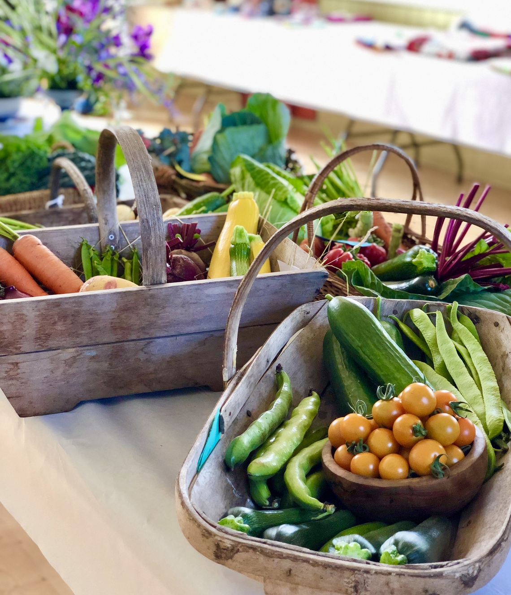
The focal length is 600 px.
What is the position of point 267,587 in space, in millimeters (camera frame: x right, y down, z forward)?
(11, 279, 577)

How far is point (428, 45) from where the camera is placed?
4055 millimetres

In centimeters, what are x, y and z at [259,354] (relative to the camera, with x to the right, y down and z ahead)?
(1, 8, 80)

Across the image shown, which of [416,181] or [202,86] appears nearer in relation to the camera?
[416,181]

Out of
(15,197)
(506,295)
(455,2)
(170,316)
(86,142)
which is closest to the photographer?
(170,316)

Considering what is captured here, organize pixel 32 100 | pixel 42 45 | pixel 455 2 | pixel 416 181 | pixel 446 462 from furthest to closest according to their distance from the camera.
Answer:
pixel 455 2 → pixel 32 100 → pixel 42 45 → pixel 416 181 → pixel 446 462

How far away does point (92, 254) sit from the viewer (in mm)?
1087

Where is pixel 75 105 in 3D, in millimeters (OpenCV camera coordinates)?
(-778, -832, 2594)

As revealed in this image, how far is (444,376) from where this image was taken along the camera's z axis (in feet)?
2.77

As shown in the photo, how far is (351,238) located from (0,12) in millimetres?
2109

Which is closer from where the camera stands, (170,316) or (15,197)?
(170,316)

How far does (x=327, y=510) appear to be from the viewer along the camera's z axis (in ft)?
2.10

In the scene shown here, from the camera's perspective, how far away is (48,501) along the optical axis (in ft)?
2.68

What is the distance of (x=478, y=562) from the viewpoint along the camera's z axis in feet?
1.81

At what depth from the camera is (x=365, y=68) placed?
4.17 metres

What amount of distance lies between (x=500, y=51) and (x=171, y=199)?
3306 millimetres

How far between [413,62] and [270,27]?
1.58 m

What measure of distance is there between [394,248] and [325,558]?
2.73 feet

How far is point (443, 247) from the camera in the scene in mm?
1126

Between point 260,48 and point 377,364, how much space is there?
477 centimetres

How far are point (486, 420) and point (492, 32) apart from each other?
4.47 m

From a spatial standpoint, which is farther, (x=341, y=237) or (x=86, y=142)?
(x=86, y=142)

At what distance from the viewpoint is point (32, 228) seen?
4.00 ft
